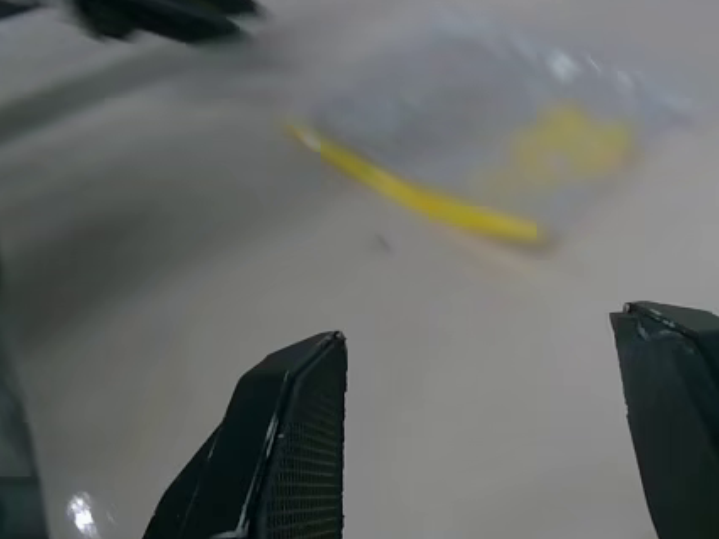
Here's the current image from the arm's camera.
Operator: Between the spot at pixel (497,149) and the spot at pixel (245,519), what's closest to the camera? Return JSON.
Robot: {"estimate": "spot at pixel (245,519)"}
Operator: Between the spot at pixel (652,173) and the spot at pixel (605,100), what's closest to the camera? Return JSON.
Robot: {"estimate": "spot at pixel (652,173)"}
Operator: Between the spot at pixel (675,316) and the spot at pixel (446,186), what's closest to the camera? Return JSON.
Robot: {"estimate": "spot at pixel (675,316)"}
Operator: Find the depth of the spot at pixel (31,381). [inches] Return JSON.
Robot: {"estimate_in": 13.0}
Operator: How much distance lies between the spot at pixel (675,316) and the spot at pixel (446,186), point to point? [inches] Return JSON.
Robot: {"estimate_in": 11.2}
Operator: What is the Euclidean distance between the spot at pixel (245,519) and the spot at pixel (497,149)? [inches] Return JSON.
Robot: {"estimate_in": 13.2}
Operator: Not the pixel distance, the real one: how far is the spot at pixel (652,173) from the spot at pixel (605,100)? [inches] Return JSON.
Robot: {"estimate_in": 2.8}
